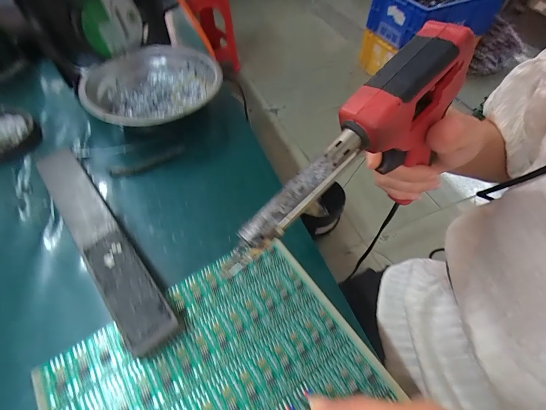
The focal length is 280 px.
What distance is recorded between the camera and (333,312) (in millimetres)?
182

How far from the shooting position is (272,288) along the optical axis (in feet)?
0.627

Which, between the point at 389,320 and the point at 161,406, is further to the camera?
the point at 389,320

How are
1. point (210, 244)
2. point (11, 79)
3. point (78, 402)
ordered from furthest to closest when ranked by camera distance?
point (11, 79) > point (210, 244) > point (78, 402)

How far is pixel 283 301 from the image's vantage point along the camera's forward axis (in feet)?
0.611

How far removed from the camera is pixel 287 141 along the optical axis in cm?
133.8

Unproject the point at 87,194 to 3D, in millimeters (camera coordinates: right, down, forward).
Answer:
(-141, -8, 210)

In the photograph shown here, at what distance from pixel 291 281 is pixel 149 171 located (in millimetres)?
165

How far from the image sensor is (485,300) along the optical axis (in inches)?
9.08

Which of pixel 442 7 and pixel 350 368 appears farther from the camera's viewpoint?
pixel 442 7

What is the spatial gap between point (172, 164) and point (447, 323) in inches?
12.60

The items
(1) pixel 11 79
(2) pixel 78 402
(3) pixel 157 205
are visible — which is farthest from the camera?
(1) pixel 11 79

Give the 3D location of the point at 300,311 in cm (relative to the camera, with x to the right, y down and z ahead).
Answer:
(1.8, 7.0, 18.3)

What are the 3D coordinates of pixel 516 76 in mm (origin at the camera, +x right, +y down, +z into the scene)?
(251, -132, 285)

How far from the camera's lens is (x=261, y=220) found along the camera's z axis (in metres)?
0.146

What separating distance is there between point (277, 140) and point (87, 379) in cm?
124.2

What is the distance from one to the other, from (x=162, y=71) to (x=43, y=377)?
29.6 cm

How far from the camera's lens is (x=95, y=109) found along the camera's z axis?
239 mm

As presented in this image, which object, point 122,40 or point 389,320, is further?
point 389,320

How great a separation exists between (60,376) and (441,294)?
13.55 inches

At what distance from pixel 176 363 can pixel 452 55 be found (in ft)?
0.762

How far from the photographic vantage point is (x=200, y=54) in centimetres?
29.8

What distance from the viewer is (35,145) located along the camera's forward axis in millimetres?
267
